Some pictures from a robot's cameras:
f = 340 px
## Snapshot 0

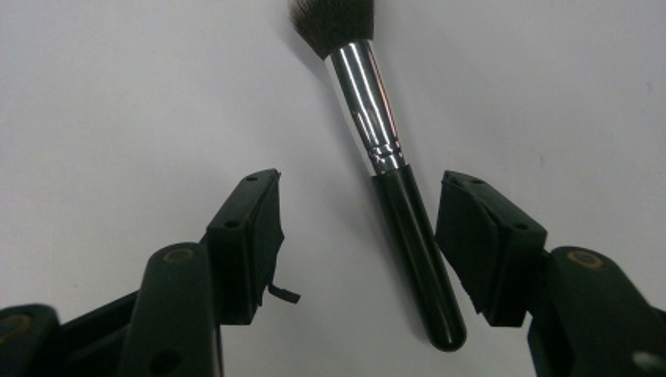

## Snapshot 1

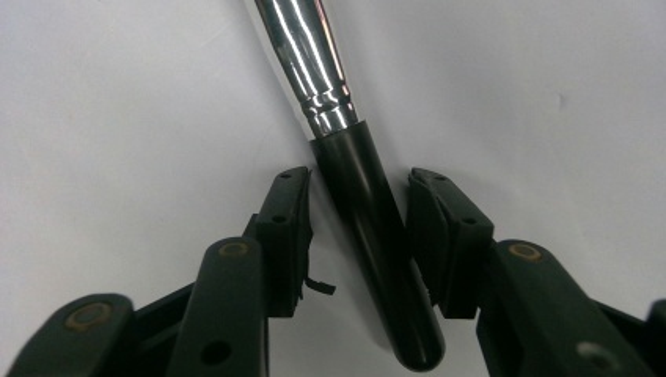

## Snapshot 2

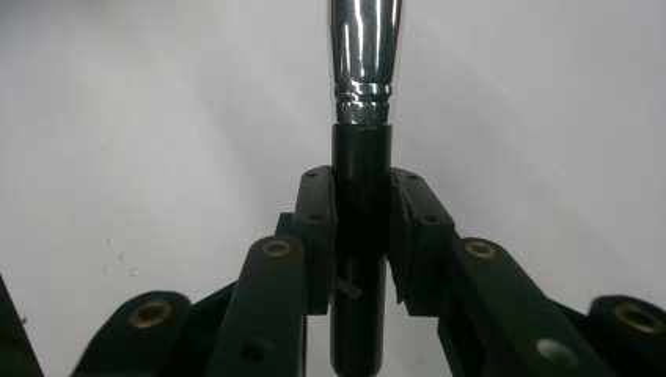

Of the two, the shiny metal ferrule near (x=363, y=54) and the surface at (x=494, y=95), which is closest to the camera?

The shiny metal ferrule near (x=363, y=54)

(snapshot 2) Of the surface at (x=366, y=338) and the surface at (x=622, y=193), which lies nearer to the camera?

The surface at (x=366, y=338)

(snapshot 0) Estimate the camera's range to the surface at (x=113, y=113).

Roughly 0.150 m

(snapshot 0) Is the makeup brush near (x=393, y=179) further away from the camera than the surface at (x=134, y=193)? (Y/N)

N

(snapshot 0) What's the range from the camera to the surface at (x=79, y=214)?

Roughly 0.152 m

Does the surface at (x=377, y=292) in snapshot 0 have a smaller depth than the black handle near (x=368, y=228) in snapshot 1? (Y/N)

N

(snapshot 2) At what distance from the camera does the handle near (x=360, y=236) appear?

Roughly 0.084 m

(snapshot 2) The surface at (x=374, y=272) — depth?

Roughly 0.088 m

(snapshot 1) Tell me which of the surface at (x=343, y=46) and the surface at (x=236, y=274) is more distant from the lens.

The surface at (x=343, y=46)

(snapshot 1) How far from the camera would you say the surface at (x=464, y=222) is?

Roughly 0.069 m

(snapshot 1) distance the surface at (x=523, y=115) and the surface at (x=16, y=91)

Roughly 0.152 m

